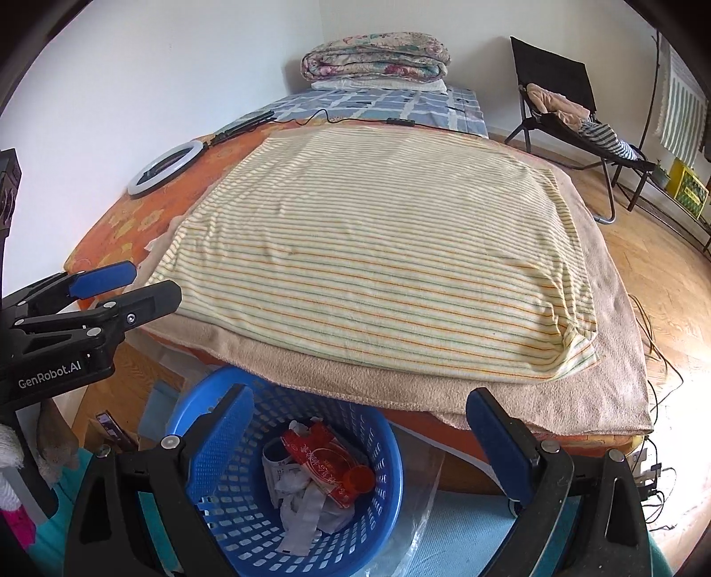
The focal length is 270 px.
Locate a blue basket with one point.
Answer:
[382,501]

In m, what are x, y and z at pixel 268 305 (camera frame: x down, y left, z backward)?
(-0.003, 0.082, -0.241)

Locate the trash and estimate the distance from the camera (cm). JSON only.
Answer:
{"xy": [320, 480], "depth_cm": 33.9}

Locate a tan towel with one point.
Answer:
[623,354]

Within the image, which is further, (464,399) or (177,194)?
(177,194)

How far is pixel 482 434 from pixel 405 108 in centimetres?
96.7

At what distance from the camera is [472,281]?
24.0 cm

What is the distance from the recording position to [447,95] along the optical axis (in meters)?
0.955

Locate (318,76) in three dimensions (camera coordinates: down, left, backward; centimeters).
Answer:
(-117.9, 19.8, -100.2)

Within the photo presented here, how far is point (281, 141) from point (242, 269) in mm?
379

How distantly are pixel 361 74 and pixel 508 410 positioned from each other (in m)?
1.468

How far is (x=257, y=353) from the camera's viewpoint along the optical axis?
0.216m

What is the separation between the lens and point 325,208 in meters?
0.317

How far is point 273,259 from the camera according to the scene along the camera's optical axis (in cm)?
27.2

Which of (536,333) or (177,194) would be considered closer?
(536,333)

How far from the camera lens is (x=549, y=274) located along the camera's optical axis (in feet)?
0.799

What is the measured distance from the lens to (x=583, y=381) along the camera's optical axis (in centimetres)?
18.3

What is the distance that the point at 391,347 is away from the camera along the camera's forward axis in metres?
0.210

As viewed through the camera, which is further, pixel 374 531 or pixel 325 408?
pixel 325 408

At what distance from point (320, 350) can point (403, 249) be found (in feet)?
0.429
